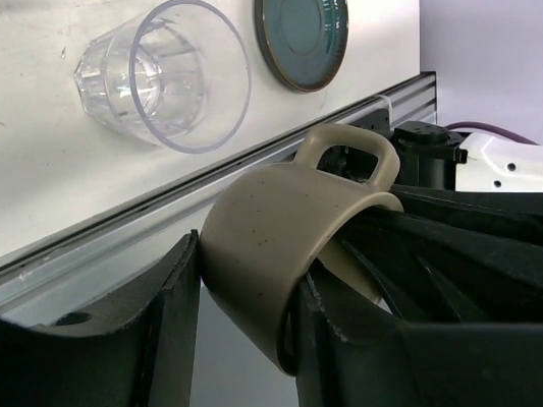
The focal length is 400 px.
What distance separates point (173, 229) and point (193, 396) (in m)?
0.168

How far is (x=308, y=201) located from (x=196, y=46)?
24.8 cm

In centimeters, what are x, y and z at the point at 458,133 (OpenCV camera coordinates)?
(19.2, -7.2, 40.9)

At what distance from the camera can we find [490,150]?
36.7 centimetres

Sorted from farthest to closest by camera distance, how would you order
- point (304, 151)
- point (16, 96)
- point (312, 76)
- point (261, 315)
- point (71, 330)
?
point (312, 76) > point (16, 96) > point (304, 151) > point (261, 315) > point (71, 330)

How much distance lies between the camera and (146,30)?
283 mm

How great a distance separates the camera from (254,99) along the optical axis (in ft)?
1.239

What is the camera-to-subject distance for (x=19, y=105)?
233 mm

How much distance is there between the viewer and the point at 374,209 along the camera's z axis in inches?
5.35

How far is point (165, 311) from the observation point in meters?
0.088

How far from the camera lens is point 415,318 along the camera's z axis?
0.133 meters

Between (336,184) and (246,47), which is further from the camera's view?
(246,47)

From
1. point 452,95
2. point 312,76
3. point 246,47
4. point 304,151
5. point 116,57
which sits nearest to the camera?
point 304,151

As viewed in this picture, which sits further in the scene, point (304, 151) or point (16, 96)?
point (16, 96)

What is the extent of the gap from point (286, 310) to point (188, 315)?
1.13 inches

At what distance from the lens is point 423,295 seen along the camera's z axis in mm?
130

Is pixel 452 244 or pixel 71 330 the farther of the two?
pixel 452 244

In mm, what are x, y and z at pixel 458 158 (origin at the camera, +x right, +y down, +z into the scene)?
(176, -43, 375)

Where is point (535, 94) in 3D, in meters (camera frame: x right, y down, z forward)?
(0.399, -0.166, 0.601)

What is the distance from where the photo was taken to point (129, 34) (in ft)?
0.890

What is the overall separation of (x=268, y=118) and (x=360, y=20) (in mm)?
204

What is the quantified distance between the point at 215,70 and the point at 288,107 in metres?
0.104

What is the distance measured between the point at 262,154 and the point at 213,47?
113 millimetres
